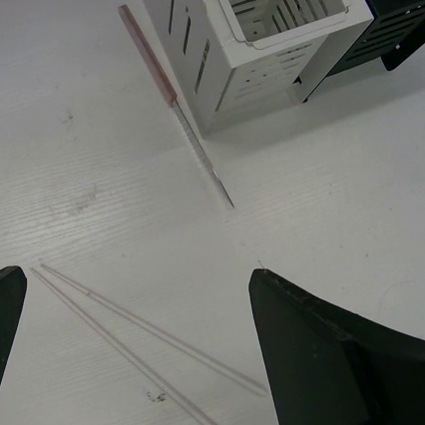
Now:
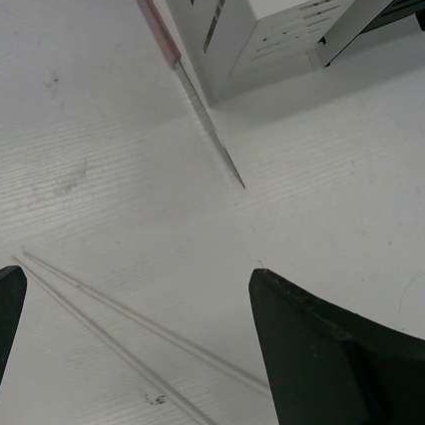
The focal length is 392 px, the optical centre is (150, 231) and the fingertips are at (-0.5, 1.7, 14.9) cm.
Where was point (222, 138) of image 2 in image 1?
[214, 164]
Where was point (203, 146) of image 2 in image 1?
[197, 171]
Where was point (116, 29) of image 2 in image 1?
[122, 74]
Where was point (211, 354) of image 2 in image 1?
[208, 356]
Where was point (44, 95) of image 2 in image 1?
[60, 130]
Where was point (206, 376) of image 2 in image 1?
[203, 376]
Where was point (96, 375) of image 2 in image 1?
[103, 374]
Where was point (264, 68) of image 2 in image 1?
[250, 104]
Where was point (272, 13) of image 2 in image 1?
[245, 62]
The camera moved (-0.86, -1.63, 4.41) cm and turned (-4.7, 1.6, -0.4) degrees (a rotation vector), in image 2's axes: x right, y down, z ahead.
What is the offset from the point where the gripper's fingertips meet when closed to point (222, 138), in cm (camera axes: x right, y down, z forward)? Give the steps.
Same point in image 1: (214, 164)
Lens distortion: small
Corrected for the turn = (214, 164) rotated by (4.7, -1.6, 0.4) degrees = (204, 131)
Disparity in x = 204 − 222 = -18 px
Pixels from centre = 204 − 150 = 54 px
Depth = (focal length × move right − pixels from centre × move ahead) ÷ disparity = (392 × (-0.86) − 54 × 4.41) ÷ (-18) = (-337.12 − 238.14) ÷ (-18) = -575.26 ÷ (-18) = 32.0 cm
Right of the camera = (x − centre x) × depth ÷ focal length = (222 − 150) × 32.0 ÷ 392 = 5.9 cm
Down from the camera = (y − centre y) × depth ÷ focal length = (138 − 231) × 32.0 ÷ 392 = -7.6 cm
From the fingertips = (right, down, depth) − fingertips = (5.9, -7.6, 32.0) − (-0.5, 1.7, 14.9) = (6.4, -9.3, 17.1) cm
Would closing now pinch that exact spot? no
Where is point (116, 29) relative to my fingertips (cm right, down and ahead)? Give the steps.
Same point in image 1: (122, 74)
Lens distortion: small
Corrected for the turn = (122, 74) rotated by (4.7, -1.6, 0.4) degrees = (111, 35)
Disparity in y = 35 − 29 = 6 px, too small to triangulate
Depth by eye ≈ 32.9 cm
Right of the camera ≈ -2.9 cm
Down from the camera ≈ -17.1 cm
From the fingertips = (right, down, depth) − fingertips = (-2.9, -17.1, 32.9) − (-0.5, 1.7, 14.9) = (-2.4, -18.8, 18.0) cm
Would closing now pinch that exact spot? no
